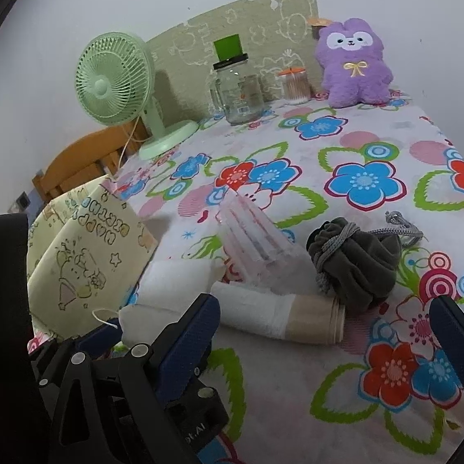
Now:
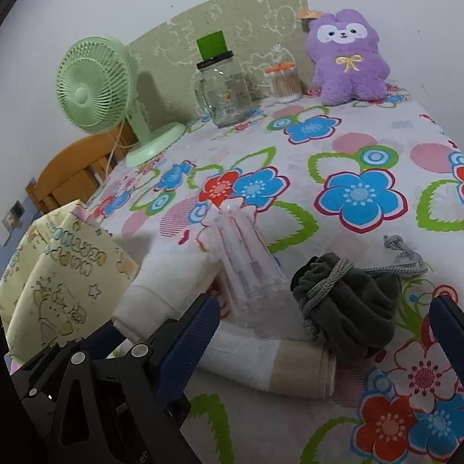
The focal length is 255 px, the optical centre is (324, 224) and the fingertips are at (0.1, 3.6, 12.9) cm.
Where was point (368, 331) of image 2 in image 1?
[374, 280]
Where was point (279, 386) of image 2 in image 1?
[293, 334]
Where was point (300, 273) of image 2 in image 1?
[315, 233]
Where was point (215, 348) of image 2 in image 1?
[233, 301]
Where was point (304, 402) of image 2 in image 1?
[315, 350]
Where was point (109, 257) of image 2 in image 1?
[132, 230]
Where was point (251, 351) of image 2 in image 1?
[268, 302]
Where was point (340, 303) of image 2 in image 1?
[350, 255]
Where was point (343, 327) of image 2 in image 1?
[353, 274]
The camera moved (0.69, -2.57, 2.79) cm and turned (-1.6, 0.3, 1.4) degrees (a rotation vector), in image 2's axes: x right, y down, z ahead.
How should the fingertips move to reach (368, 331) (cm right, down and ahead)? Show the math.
In image 1: (374, 280)
Lens distortion: too large to triangulate
Depth: about 11.5 cm
Right of the camera: about 2.2 cm
Down from the camera: about 5.2 cm
Offset = (right, down, depth) - fingertips = (2.2, 5.2, 11.5) - (0.1, 3.6, 12.9) = (2.1, 1.6, -1.4) cm
Between the fingers? maybe
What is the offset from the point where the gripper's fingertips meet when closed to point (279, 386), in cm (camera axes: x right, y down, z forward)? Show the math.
In image 1: (293, 334)
Lens distortion: too large to triangulate
Depth: about 11.4 cm
Right of the camera: about -2.4 cm
Down from the camera: about 8.6 cm
Offset = (right, down, depth) - fingertips = (-2.4, 8.6, 11.4) - (0.1, 3.6, 12.9) = (-2.5, 5.0, -1.5) cm
Between the fingers? no
